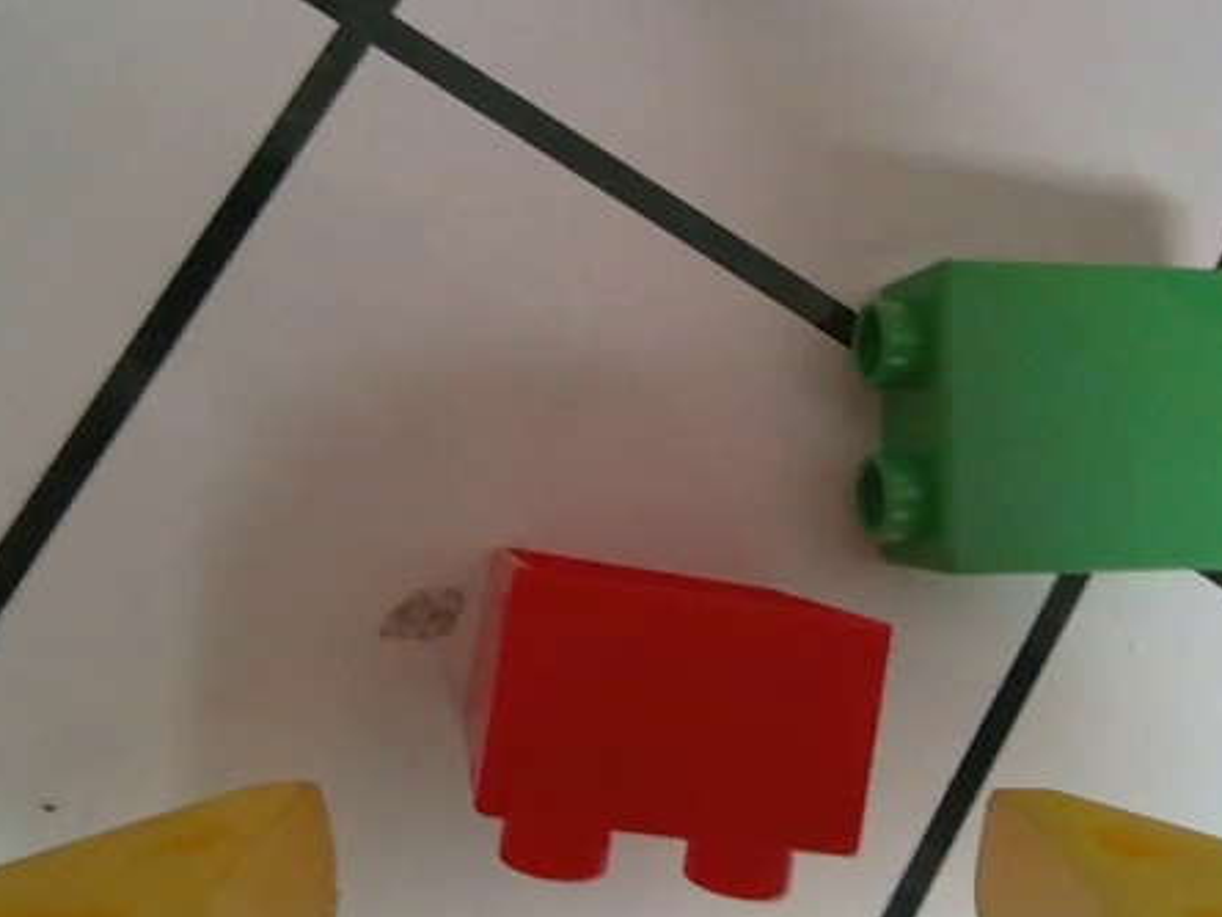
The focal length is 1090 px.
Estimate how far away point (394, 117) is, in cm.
11.4
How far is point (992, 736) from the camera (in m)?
0.124
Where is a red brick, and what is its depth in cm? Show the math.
Position in the image: (681, 714)
Endpoints: (644, 836), (684, 577)
Size in pixels = sqrt((684 - 644)^2 + (836 - 577)^2) = 262 px
True size: about 2.0 cm
Depth = focal length * true size / size in pixels = 1090 * 2.0 / 262 = 8.3 cm
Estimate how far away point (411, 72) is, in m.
0.115
